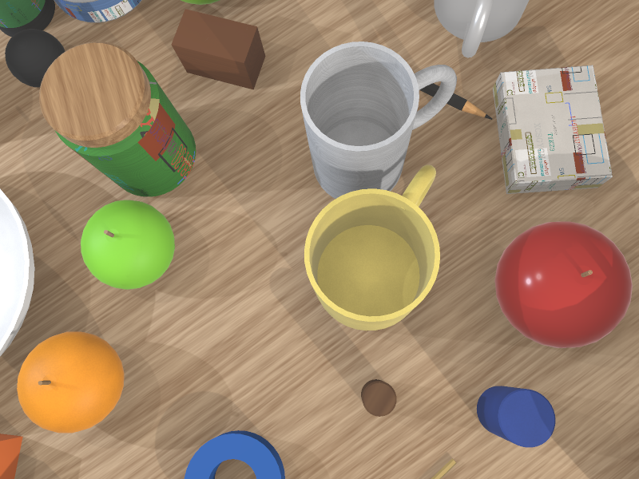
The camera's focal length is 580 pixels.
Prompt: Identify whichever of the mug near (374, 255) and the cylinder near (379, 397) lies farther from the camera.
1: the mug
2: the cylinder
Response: 1

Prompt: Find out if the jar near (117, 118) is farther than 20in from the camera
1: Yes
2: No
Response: 2

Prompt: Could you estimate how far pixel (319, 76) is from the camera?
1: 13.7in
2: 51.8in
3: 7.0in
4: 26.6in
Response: 1

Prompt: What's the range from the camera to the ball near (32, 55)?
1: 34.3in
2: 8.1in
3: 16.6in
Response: 3

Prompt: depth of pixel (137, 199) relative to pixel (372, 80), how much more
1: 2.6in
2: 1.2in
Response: 1

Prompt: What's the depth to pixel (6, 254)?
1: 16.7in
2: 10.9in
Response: 1

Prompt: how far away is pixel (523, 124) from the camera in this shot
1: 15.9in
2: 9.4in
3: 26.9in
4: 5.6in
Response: 1

